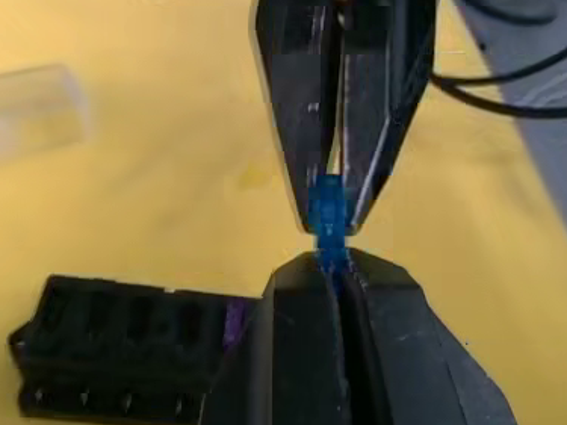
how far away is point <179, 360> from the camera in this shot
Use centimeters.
Its depth is about 20.3cm.
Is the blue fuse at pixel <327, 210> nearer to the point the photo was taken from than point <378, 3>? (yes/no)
Yes
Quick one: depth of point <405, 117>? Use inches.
I'd say 4.1in.
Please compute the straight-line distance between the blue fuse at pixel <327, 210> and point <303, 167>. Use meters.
Straight line: 0.012m.
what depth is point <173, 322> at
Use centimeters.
Maybe 21.3cm.
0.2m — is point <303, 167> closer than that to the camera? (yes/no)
Yes
